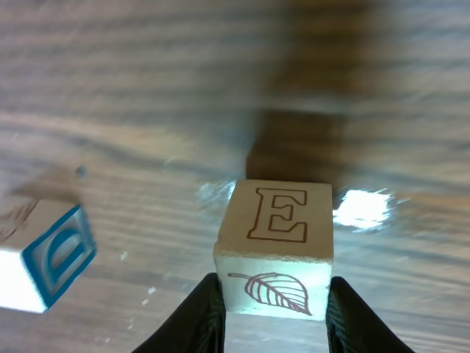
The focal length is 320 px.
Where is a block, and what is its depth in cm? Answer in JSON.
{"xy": [272, 250], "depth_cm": 8.1}
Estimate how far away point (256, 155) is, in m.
0.103
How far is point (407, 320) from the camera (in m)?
0.135
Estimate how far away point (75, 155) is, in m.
0.113
